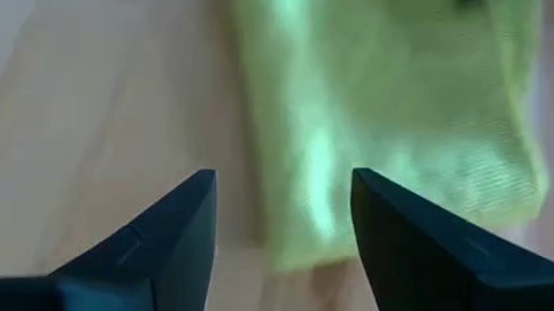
Q1. Shift needed to aim at the lime towel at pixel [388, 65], excluding any forward motion (cm)? Leave out the unit. Positive means right and down.
A1. 5.6, -0.5

Q2. How far ahead along the tool axis is the lime towel from the TCP (cm)? Leave out the unit.
A2. 10.3

